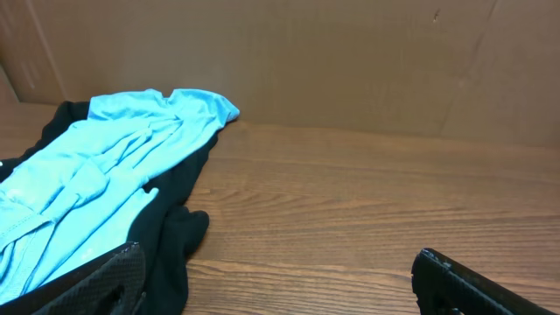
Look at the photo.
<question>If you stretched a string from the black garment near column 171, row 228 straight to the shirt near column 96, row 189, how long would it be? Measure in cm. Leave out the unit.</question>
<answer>10.0</answer>
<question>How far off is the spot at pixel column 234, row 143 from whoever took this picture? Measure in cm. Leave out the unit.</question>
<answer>52.6</answer>
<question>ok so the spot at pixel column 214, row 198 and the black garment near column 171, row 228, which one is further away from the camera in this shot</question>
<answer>spot at pixel column 214, row 198</answer>
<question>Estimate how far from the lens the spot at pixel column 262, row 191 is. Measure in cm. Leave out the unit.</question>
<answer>40.6</answer>
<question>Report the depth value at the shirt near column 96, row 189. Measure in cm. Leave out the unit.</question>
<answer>30.7</answer>
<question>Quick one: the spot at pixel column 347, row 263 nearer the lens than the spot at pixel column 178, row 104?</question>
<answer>yep</answer>
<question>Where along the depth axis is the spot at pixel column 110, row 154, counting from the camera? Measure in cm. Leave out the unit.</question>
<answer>37.4</answer>
